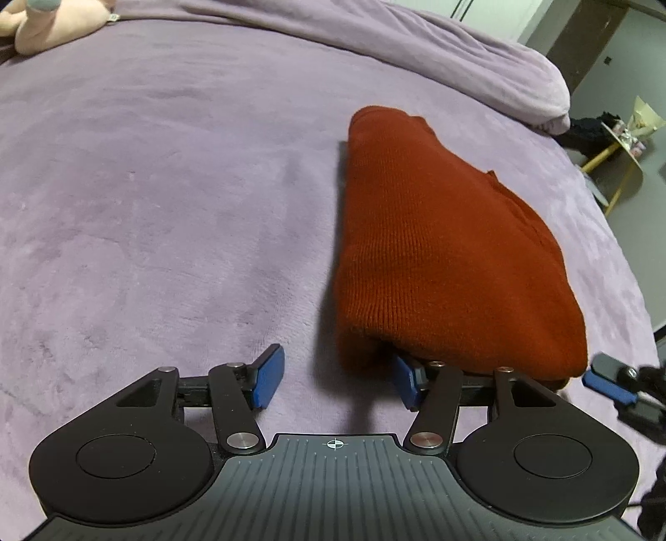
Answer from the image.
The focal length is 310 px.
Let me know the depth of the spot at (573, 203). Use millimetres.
479mm.
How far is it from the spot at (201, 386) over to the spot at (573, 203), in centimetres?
67.7cm.
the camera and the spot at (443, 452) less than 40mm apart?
No.
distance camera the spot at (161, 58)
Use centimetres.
33.6cm.
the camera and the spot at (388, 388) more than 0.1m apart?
Yes.
